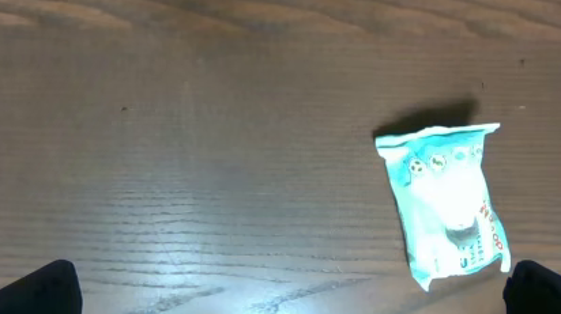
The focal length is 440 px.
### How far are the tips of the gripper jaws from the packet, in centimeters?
Around 25.7 cm

